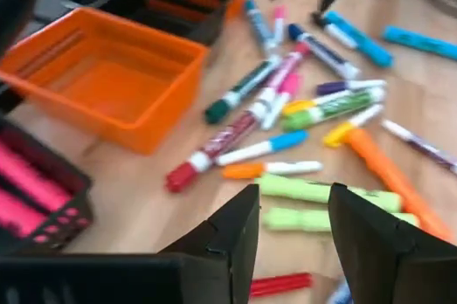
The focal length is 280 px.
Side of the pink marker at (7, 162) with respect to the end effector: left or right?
Left
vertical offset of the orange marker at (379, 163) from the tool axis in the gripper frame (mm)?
44 millimeters down
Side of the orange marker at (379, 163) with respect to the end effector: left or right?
Right
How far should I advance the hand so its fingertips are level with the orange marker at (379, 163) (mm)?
Approximately 139 millimeters
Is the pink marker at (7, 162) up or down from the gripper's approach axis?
Down
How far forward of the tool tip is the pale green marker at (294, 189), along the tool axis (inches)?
Approximately 4.4 inches
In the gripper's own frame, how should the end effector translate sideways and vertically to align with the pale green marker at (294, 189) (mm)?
10 millimeters to the right and 55 millimeters down
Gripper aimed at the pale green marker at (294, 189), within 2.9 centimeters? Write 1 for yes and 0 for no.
0
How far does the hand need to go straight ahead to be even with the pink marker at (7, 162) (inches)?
Approximately 4.2 inches
